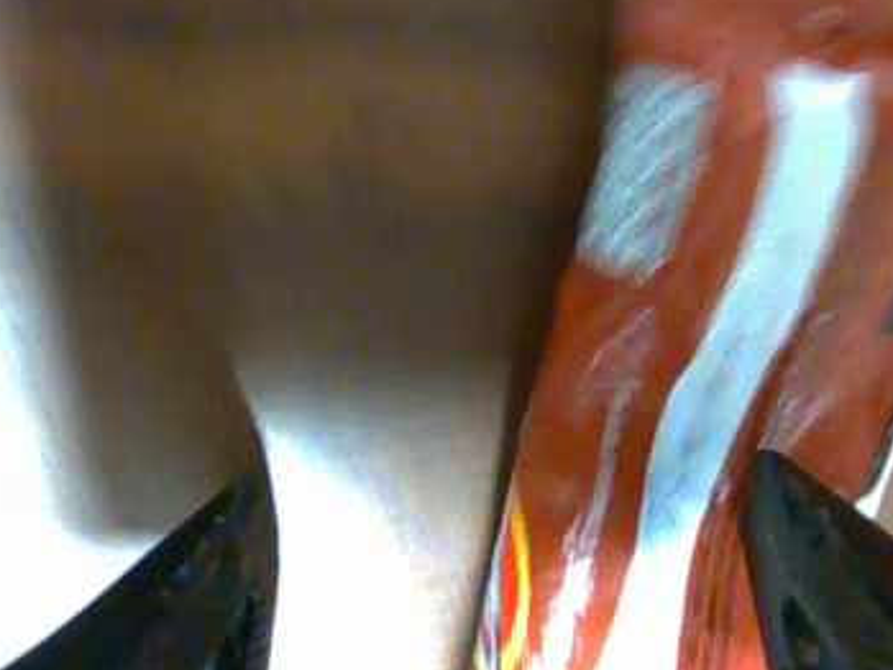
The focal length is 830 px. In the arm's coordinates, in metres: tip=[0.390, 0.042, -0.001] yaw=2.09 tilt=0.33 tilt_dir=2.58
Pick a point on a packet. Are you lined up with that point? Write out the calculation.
Packet: at (825, 121)
Going straight down, the gripper lands at: (459, 489)
Gap right in the picture ≈ 0.046 m
Gap up in the picture ≈ 0.045 m
Picture right, in the arm's axes = (cos(yaw), sin(yaw)) = (cos(2.09), sin(2.09)) = (-0.496, 0.868)
Picture up, in the arm's axes = (-sin(yaw), cos(yaw)) = (-0.868, -0.496)
Move = gap right * picture right + gap up * picture up = 0.046 * (-0.496, 0.868) + 0.045 * (-0.868, -0.496) = (-0.062, 0.018) m
New position = tip + move = (0.390, 0.042) + (-0.062, 0.018) = (0.328, 0.060) m
Distance to move = sqrt((-0.062)^2 + 0.018^2) = 0.065 m
Lined up (within 0.02 m)? 0.065 >= 0.02, so no
